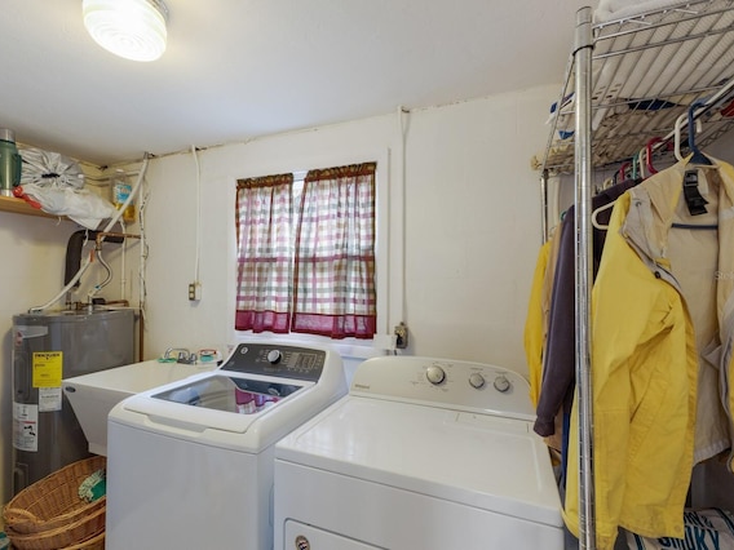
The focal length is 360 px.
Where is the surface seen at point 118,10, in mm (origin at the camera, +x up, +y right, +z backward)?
(764, -721, -1003)

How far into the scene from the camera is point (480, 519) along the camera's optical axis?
82cm

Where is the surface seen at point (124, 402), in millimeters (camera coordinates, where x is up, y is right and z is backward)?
(-474, -904, -1293)

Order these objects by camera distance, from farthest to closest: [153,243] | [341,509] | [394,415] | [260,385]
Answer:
[153,243], [260,385], [394,415], [341,509]

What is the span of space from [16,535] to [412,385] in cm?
177

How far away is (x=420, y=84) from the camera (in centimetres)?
158

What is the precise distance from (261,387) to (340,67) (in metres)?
1.38

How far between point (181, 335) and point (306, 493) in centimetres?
174

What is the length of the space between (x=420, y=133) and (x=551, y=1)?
2.50ft

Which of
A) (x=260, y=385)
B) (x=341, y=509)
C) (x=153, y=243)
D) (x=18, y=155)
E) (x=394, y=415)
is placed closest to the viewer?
(x=341, y=509)

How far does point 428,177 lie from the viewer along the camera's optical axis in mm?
1800

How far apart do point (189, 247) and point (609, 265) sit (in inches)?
90.7

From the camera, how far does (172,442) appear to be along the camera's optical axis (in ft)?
3.73

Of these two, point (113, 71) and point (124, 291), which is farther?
point (124, 291)

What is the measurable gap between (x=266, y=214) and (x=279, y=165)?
11.7 inches

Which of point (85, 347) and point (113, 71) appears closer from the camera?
point (113, 71)

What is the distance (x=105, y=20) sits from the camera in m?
1.01

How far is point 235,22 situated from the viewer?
1174mm

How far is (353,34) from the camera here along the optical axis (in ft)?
4.09

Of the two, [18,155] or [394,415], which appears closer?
[394,415]

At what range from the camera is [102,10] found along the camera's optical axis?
99cm

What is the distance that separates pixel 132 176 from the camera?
250cm

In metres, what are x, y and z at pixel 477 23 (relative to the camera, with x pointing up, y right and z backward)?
(0.84, 0.36, -1.21)
